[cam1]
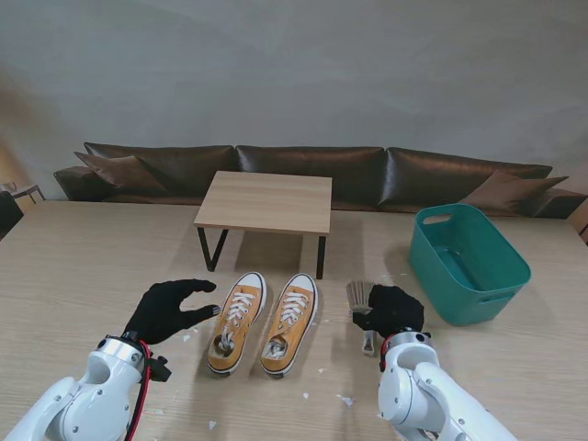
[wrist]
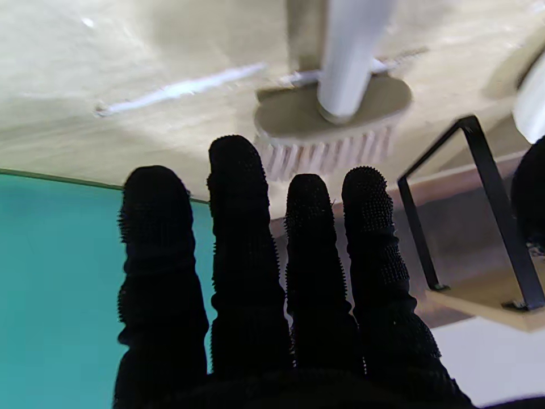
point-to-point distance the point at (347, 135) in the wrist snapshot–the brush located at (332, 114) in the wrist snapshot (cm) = 1.6
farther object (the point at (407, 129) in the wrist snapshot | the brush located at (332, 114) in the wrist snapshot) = point at (407, 129) in the wrist snapshot
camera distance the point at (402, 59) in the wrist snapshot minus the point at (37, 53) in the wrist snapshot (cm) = 4.1
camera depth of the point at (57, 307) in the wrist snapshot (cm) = 16.9
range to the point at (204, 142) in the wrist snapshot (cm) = 18.1
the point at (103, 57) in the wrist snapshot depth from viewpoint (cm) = 10.5
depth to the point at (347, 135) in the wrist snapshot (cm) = 14.4
